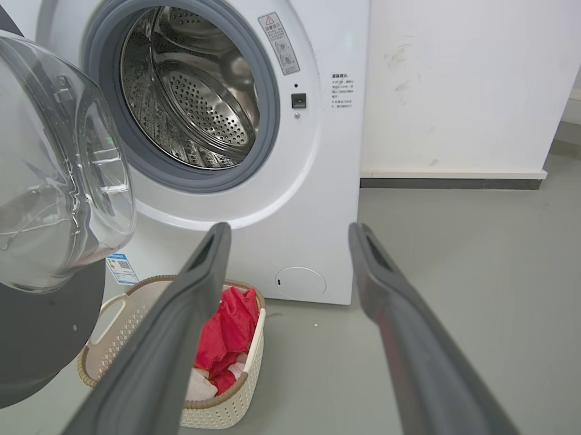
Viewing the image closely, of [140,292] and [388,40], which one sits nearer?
[140,292]

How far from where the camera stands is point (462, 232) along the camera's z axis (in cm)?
91.0

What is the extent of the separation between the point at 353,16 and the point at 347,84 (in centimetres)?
8.1

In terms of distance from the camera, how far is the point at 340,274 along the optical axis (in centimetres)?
63.5

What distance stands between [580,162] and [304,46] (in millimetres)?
1396

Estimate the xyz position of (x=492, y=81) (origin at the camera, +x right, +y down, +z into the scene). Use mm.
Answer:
(613, -416, 901)

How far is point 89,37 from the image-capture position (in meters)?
0.451

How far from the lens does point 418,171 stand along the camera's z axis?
109.2 cm

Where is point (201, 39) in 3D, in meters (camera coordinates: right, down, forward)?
(-0.235, -0.468, 0.768)

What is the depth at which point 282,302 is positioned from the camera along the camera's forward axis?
2.435 ft

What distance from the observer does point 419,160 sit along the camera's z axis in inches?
42.28

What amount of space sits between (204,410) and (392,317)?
47.6cm

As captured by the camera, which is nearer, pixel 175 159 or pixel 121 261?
pixel 175 159

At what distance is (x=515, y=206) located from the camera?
3.243ft

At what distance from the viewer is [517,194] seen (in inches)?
41.19

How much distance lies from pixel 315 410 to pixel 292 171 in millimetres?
435

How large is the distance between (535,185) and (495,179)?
142 mm

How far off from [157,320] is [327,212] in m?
0.484

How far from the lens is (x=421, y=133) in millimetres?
1021

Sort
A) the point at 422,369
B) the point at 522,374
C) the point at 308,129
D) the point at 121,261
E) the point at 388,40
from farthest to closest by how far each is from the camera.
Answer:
1. the point at 388,40
2. the point at 121,261
3. the point at 522,374
4. the point at 308,129
5. the point at 422,369

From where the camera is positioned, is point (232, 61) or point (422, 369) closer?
point (422, 369)

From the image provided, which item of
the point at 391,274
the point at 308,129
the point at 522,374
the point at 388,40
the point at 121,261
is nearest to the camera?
the point at 391,274

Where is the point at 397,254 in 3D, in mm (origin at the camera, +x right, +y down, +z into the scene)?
(304, 104, 858)
